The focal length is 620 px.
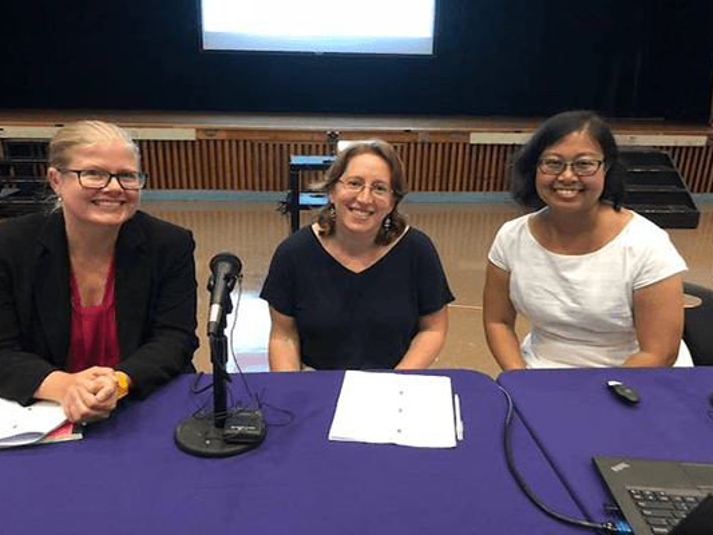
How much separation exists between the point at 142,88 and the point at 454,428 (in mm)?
6755

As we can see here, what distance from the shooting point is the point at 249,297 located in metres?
3.84

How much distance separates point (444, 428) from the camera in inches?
51.2

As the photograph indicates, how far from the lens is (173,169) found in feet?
20.4

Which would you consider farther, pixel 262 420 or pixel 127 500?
pixel 262 420

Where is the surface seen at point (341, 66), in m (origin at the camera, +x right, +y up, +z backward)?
(-0.17, 2.32, -7.19)

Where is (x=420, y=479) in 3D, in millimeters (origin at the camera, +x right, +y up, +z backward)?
(118, -390, -1149)

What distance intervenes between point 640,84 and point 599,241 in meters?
6.53

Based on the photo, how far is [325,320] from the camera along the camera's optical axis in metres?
1.87

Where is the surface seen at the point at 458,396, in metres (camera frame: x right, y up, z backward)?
(0.23, -0.30, -1.43)

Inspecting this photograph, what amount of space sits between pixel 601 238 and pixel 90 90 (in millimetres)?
6633

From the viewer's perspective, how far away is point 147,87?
278 inches

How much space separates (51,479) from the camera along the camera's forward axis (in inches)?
43.9

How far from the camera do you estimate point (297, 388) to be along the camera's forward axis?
1.45 metres

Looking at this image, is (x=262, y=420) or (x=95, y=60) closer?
(x=262, y=420)

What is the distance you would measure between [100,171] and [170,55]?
605cm

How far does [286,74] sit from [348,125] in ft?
4.16

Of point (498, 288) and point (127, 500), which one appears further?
point (498, 288)

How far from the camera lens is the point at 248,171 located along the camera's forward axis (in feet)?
20.6

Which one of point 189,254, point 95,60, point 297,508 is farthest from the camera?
point 95,60

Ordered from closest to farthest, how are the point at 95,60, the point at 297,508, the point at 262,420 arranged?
the point at 297,508
the point at 262,420
the point at 95,60

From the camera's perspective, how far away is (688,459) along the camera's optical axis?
3.98 feet

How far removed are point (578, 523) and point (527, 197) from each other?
1.15 metres
